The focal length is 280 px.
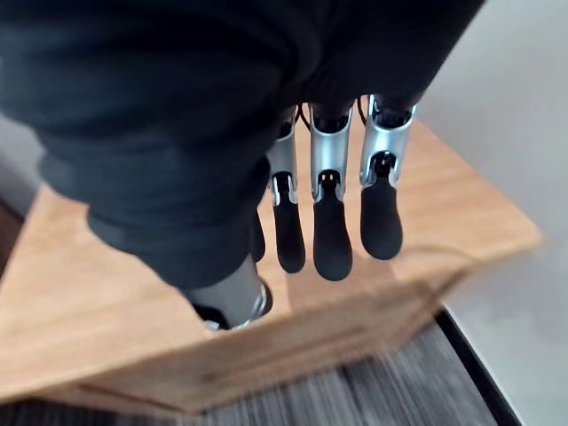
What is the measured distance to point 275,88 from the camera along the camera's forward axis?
67 mm

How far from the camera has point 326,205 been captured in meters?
0.136

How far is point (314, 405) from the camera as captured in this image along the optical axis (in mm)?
667

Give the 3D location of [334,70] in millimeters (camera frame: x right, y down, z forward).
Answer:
(17, -43, 77)

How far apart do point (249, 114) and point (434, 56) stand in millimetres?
54

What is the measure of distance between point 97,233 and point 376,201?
10.9cm

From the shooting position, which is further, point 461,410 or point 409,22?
point 461,410

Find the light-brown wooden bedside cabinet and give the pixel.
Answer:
(114, 292)

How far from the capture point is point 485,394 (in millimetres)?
645

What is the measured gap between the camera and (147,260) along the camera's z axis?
8.5 centimetres

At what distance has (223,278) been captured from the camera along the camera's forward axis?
0.321 ft

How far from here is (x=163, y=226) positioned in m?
0.076

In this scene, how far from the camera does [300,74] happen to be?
2.70 inches

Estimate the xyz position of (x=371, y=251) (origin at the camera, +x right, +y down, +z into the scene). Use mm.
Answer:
(46, 11, 128)

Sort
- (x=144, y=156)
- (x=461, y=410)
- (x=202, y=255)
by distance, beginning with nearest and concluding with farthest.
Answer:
(x=144, y=156)
(x=202, y=255)
(x=461, y=410)

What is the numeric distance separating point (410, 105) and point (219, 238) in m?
0.085

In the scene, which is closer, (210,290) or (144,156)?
(144,156)

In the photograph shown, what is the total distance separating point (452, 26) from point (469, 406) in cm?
83.8
